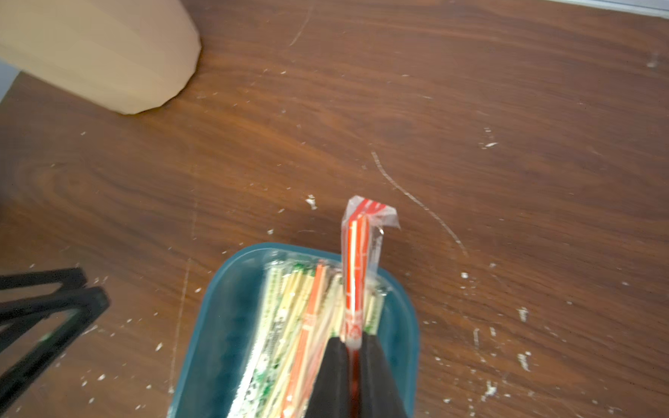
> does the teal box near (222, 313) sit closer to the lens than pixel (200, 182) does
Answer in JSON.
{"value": true}
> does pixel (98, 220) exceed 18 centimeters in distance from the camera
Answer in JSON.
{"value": true}
